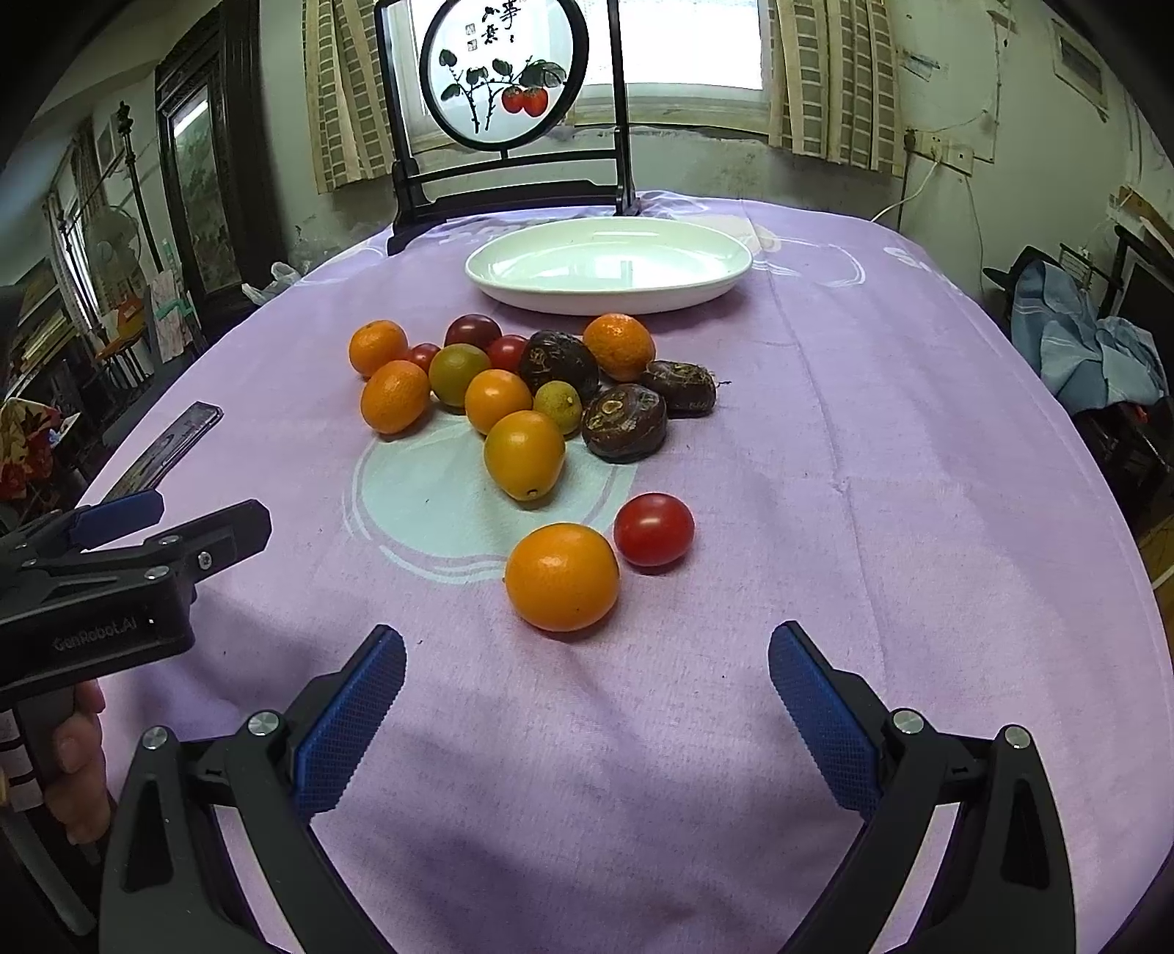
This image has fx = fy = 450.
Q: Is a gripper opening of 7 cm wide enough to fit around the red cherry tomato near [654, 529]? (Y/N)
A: Y.
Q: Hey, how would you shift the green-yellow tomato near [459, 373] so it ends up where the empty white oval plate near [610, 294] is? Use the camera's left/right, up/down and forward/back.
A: Right: 8.8 cm, then up: 6.4 cm, then forward: 3.6 cm.
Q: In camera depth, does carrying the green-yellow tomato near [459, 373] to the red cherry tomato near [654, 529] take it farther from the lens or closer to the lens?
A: Closer.
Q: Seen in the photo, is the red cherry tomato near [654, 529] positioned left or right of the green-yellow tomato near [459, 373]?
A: Right.
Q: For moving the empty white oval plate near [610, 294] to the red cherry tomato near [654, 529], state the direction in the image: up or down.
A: Down.
